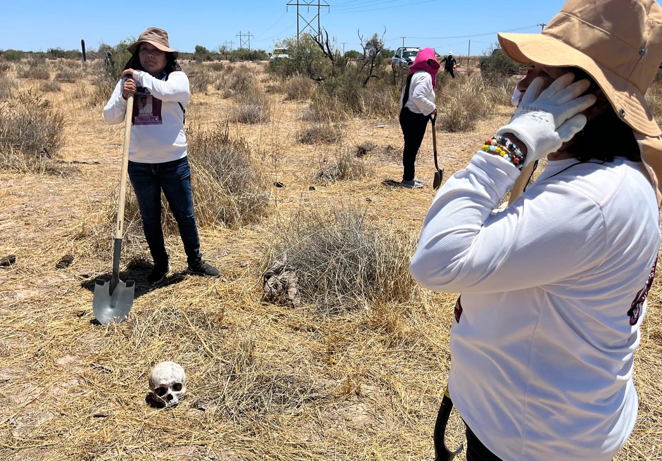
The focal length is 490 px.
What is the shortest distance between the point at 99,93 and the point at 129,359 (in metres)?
12.4

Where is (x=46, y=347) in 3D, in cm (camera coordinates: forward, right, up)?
(322, -186, -77)

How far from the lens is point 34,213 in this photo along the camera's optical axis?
18.1 ft

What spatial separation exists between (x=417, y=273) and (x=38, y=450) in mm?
2348

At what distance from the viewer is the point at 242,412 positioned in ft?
8.82

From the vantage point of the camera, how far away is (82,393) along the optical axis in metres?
2.82

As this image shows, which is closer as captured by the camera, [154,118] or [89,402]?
[89,402]

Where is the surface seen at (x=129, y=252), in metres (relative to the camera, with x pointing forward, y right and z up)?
(4.56, -1.87, -0.21)

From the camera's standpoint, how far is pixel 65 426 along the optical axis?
8.43 ft

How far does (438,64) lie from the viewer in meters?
6.73

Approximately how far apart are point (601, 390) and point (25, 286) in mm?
4238

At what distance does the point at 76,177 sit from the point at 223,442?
5.71m

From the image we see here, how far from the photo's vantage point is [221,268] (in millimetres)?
4371

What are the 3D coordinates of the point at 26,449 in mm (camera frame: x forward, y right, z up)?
(2426, -1497, -1077)

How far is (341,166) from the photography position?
737cm

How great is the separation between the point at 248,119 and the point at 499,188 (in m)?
10.8

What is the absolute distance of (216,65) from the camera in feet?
103

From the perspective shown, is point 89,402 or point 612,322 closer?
point 612,322

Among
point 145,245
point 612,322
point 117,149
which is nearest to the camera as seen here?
point 612,322

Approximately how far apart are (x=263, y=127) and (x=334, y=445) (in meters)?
9.27

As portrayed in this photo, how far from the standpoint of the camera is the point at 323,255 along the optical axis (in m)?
3.92

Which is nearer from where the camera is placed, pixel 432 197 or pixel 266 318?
pixel 266 318

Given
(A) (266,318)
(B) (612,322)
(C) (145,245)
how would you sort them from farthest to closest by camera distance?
1. (C) (145,245)
2. (A) (266,318)
3. (B) (612,322)
